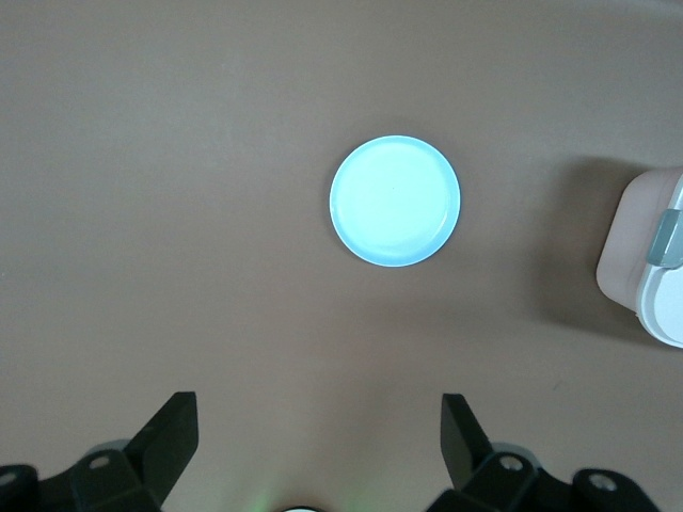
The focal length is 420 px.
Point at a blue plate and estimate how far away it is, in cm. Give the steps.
Pixel: (395, 194)
Edge pixels: (330, 201), (460, 201)
Span in pixels = 460 - 330 = 130 px
True span: about 18.6 cm
Depth = focal length * true span / span in pixels = 420 * 18.6 / 130 = 60.1 cm
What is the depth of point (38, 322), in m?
0.643
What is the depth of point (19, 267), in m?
0.628
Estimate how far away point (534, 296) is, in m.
0.631
